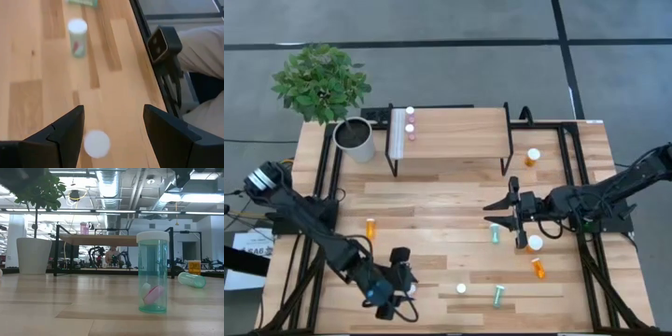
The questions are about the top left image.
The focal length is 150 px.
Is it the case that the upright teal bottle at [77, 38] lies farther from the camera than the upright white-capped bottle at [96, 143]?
Yes.
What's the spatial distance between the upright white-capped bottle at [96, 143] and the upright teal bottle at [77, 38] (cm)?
13.7
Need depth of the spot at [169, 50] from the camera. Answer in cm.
22.3
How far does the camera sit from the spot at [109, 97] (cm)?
23.4
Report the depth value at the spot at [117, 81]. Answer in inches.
9.7
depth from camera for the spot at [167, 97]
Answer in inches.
9.9
